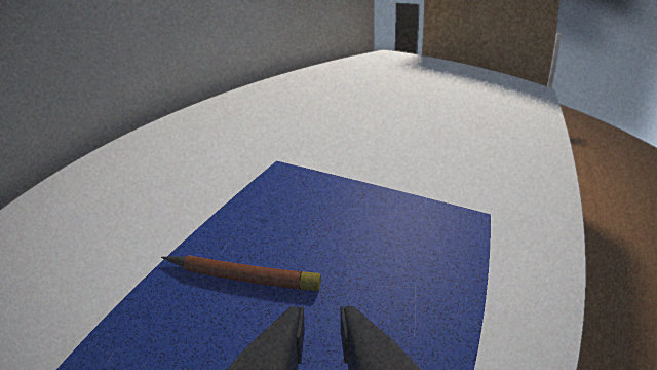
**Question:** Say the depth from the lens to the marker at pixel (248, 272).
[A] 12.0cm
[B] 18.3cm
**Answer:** [B]

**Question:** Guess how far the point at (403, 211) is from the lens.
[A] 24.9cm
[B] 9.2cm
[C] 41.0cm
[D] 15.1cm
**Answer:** [A]

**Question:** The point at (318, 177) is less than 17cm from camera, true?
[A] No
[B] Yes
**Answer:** [A]

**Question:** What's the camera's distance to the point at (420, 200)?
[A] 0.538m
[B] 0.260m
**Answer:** [B]

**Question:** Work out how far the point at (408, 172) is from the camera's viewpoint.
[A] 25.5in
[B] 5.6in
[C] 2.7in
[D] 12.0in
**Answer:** [D]

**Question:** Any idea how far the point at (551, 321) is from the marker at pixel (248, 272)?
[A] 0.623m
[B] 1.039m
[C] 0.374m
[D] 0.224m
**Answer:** [D]

